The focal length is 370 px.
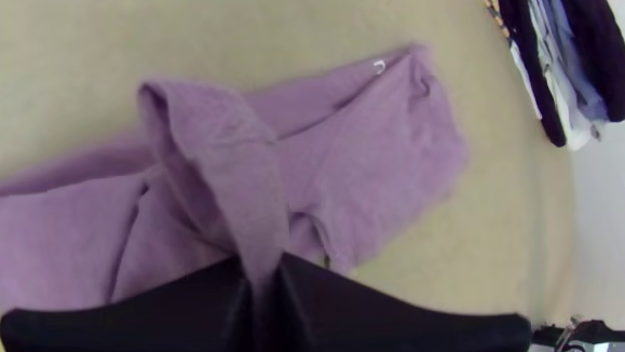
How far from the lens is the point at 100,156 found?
0.191 meters

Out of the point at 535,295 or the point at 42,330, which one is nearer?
the point at 42,330

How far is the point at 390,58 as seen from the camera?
0.331m

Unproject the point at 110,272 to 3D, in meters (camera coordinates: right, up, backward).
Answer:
(-0.107, -0.054, -0.175)

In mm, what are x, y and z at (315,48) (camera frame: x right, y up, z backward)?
(4, 104, -293)

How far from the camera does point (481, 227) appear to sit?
41.9cm

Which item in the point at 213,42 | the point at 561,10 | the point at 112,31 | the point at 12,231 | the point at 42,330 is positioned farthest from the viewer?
the point at 561,10

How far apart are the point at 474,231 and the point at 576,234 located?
493 mm

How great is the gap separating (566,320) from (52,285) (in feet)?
3.045

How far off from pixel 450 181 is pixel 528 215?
261 millimetres

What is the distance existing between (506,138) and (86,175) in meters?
0.494

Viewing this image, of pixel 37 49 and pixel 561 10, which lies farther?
pixel 561 10

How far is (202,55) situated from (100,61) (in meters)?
0.071

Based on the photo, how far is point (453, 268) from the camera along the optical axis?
0.384 m

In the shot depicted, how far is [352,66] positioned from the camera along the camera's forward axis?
12.02 inches

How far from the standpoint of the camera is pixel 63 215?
0.164m

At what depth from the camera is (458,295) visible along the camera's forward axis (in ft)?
1.278

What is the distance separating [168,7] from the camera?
227 mm

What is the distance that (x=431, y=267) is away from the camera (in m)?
0.361

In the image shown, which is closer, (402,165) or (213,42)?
(213,42)

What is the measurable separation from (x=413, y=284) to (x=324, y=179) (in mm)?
165

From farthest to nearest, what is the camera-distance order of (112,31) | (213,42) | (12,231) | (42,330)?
(213,42) > (112,31) > (12,231) > (42,330)

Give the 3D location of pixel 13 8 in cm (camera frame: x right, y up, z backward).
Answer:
(-19.0, 10.9, -16.4)
